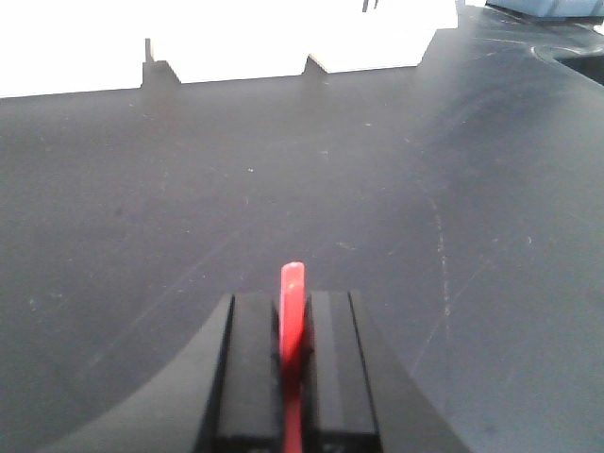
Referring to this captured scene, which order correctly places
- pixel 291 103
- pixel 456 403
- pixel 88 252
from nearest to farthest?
pixel 456 403 → pixel 88 252 → pixel 291 103

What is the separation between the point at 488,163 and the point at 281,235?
0.702 ft

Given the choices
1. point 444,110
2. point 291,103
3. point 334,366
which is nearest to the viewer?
point 334,366

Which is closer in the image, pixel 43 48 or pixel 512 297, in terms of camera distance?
pixel 512 297

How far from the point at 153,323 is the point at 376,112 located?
0.301 metres

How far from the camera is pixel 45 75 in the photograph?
34.7 centimetres

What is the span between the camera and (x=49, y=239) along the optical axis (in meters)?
0.268

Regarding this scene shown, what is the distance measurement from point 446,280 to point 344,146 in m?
0.151

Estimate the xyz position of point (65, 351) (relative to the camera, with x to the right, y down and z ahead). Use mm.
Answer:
(-105, 67, 218)

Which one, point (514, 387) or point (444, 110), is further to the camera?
point (444, 110)

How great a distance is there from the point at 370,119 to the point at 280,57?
10.3cm

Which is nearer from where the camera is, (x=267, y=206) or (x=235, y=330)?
(x=235, y=330)

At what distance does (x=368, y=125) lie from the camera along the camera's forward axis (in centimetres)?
42.6

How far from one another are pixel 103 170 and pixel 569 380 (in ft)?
1.014

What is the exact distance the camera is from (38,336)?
22.1cm

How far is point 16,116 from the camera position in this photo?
0.355 m

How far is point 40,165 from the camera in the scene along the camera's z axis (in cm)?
31.7

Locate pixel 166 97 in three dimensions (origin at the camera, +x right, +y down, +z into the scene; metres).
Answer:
(-0.110, -0.097, 0.412)

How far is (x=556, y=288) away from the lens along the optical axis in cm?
29.7

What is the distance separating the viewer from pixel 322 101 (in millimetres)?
450

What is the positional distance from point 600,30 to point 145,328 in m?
0.892

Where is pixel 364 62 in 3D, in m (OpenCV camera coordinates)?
(0.078, -0.154, 0.496)

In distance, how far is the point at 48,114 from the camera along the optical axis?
364mm
